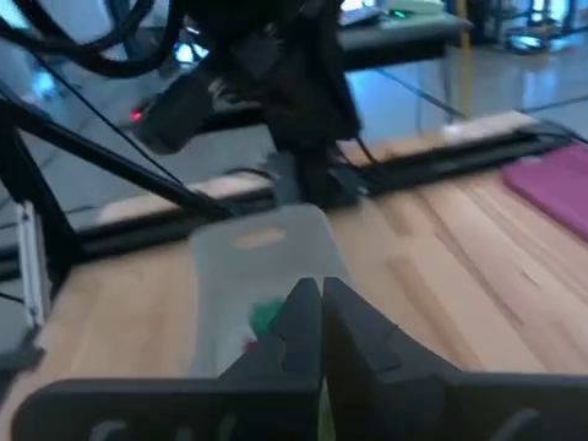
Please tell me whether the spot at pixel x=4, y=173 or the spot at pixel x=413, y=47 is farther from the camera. The spot at pixel x=413, y=47
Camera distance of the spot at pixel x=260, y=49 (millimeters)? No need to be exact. 219 mm
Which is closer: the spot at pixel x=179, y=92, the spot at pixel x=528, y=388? The spot at pixel x=528, y=388
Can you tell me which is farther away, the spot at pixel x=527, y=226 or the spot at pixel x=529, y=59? The spot at pixel x=529, y=59
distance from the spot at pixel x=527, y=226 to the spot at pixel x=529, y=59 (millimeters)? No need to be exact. 4078 mm
